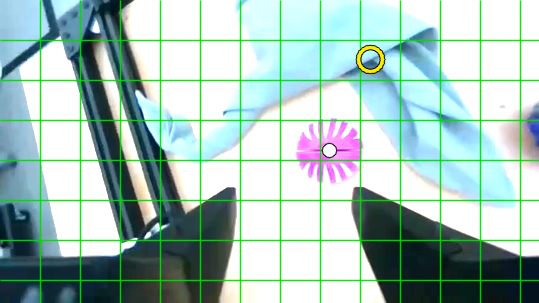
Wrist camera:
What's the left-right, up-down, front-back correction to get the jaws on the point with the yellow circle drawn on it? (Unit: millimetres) right by 70 millimetres / up by 52 millimetres / forward by 139 millimetres
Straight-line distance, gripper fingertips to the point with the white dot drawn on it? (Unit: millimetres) 107 millimetres
